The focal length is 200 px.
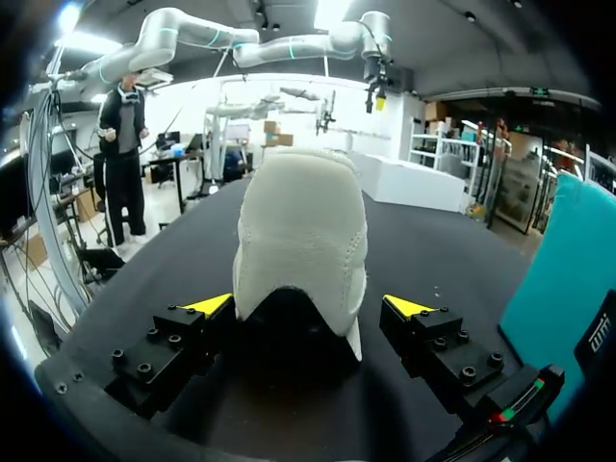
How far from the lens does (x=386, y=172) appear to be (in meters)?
0.450

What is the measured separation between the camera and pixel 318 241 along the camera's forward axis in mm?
77

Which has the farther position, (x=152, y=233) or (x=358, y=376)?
(x=152, y=233)

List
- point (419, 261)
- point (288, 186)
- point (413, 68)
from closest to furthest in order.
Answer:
point (288, 186) → point (419, 261) → point (413, 68)

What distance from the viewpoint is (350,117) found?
4241 mm

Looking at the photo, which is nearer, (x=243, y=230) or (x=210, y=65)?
(x=243, y=230)

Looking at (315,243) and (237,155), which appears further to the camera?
(237,155)

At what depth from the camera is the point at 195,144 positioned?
6.295 feet

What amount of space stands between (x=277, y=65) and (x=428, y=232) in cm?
506.2

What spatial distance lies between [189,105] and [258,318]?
18.334 feet

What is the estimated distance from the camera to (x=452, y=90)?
265.4 centimetres

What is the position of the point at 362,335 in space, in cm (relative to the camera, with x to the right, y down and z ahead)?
(3.9, 8.0, 13.3)

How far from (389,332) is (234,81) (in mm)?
4928

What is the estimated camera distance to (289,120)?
13.320 ft

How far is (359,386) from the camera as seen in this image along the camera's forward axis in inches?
3.68

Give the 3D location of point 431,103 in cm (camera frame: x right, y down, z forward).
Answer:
(290.9, -294.6, 355.5)

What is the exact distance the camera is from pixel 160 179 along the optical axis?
3446 mm

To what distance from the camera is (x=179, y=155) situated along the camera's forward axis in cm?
155.3

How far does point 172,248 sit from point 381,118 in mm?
5331

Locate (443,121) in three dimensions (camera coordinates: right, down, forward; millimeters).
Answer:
(3038, -2395, 3447)

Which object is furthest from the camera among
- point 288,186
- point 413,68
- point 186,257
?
point 413,68

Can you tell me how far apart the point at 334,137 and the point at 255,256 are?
459.6 cm

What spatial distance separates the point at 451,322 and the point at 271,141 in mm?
4587
